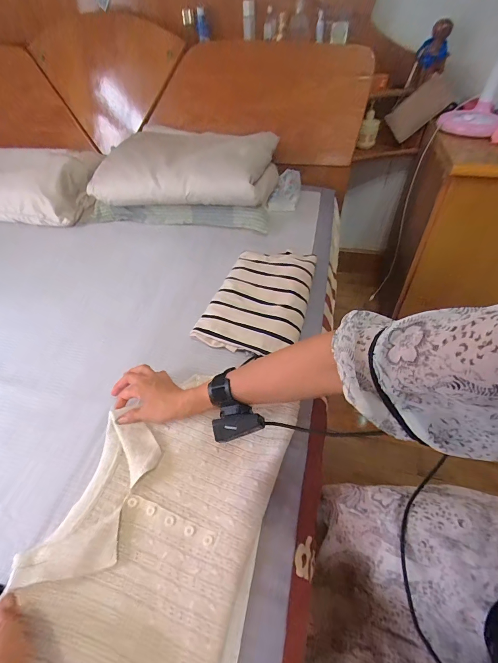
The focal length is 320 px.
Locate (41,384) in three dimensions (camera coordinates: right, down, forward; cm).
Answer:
(-40.0, 10.3, 61.3)

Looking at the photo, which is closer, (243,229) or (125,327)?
(125,327)

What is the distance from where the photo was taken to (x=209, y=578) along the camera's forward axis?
38.7 centimetres

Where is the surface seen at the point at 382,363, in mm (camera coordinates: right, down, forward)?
(128, 31, 306)

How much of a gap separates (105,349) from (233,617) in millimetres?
522

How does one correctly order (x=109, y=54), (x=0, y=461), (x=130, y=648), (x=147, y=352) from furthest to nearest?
(x=109, y=54) → (x=147, y=352) → (x=0, y=461) → (x=130, y=648)

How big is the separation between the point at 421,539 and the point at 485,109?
45.11 inches

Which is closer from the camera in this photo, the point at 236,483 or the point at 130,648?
the point at 130,648

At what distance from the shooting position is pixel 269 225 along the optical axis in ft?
3.089

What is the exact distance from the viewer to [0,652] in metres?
0.293

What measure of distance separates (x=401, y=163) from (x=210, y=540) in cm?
135.9

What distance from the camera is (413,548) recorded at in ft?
1.410

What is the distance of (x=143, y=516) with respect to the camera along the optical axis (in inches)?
17.42

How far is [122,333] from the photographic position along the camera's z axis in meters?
0.728

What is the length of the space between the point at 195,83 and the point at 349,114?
55.3 centimetres

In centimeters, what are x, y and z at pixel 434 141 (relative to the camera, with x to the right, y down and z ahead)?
(51.1, -52.4, 87.8)

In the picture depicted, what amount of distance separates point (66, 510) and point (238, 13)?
1325 millimetres

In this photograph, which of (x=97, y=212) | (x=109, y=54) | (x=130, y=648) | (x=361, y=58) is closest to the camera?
(x=130, y=648)

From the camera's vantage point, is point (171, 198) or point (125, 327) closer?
point (125, 327)

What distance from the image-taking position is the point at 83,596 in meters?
0.379

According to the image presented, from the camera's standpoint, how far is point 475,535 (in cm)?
41.5

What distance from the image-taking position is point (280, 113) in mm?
1131

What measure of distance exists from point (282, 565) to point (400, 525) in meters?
0.174
